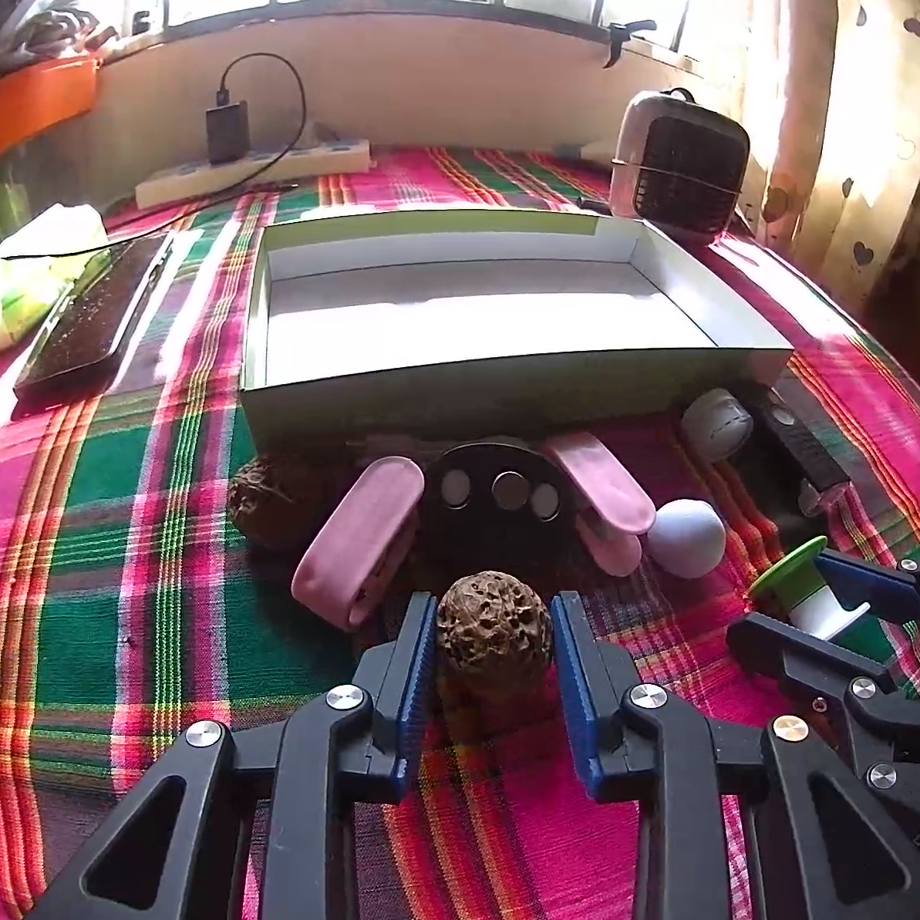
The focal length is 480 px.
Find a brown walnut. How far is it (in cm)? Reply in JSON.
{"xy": [492, 632], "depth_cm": 10.2}
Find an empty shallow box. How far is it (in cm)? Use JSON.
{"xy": [494, 382], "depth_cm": 15.4}
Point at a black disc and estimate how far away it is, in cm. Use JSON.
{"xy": [502, 493], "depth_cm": 12.8}
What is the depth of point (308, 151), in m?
0.369
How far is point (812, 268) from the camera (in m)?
0.736
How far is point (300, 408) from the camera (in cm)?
13.2
